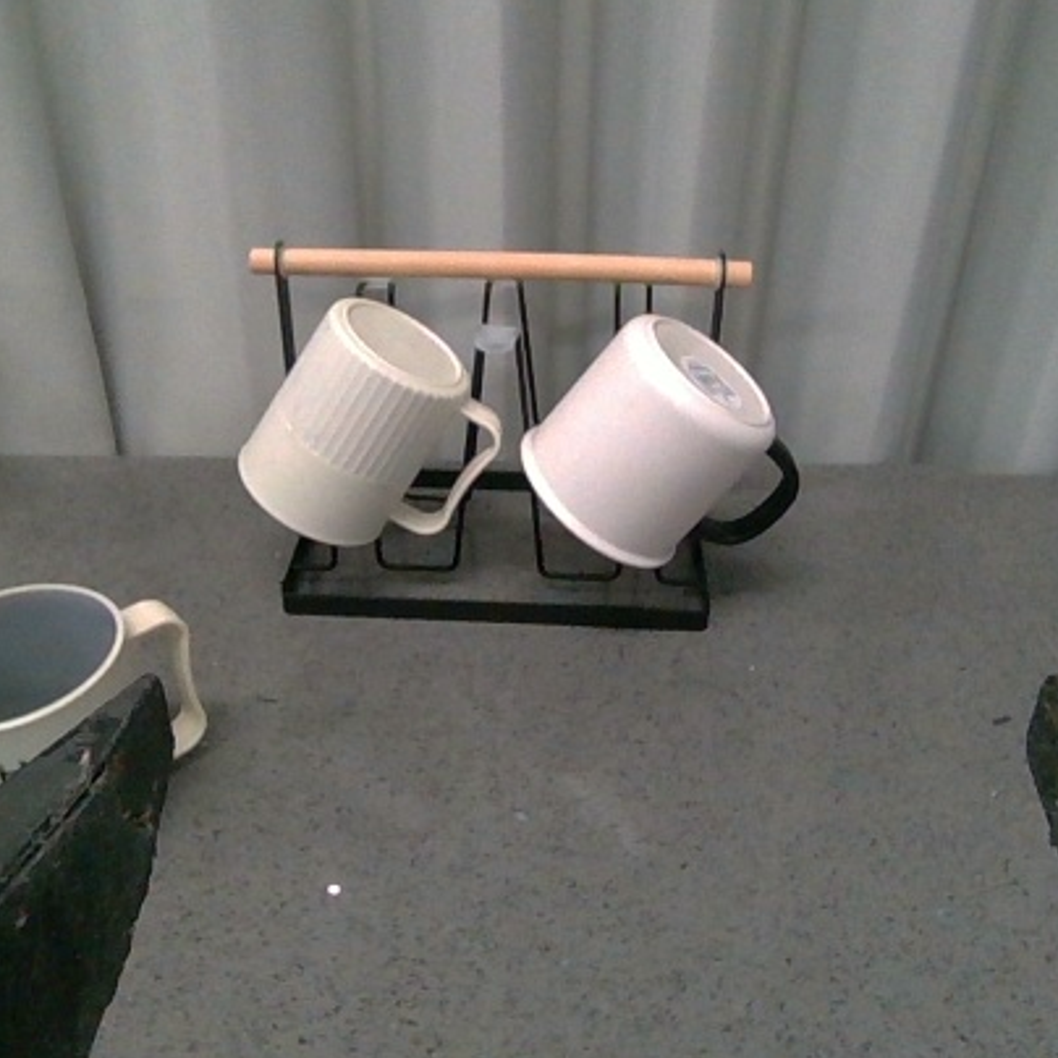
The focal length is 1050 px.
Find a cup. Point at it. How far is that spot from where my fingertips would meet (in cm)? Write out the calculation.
Where the fingertips would meet: pixel (576, 702), depth ≈ 10.0 cm
Cup: pixel (339, 449), depth ≈ 48.3 cm
Ahead = object depth − fingertip depth = 48.3 − 10.0 = 38.3 cm
Right of the fingertips ≈ -8.0 cm
Down from the fingertips ≈ -3.1 cm
Straight-line distance = √(ahead² + right² + down²) = √(38.3² + (-8.0)² + (-3.1)²) = 39.2 cm
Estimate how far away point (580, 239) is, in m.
0.664
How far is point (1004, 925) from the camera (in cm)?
39.4
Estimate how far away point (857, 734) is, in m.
0.481
